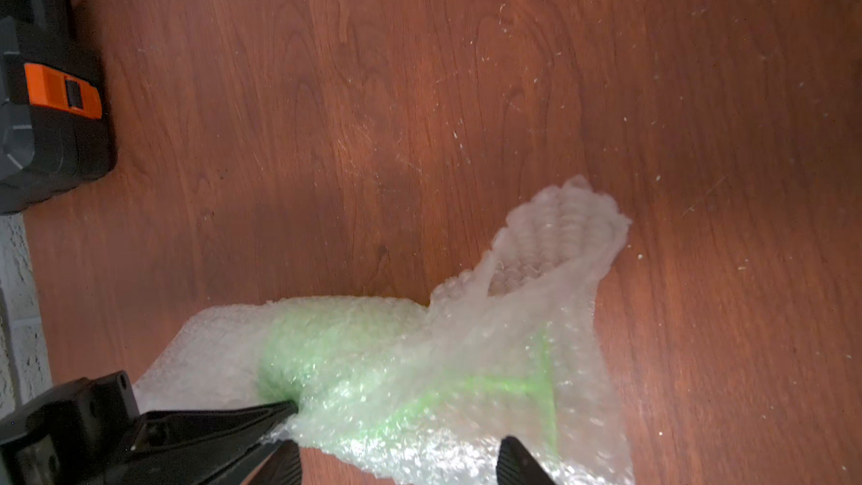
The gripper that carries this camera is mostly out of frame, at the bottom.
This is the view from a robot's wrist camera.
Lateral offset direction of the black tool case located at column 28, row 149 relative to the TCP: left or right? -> Left.
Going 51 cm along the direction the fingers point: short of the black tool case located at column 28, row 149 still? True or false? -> False.
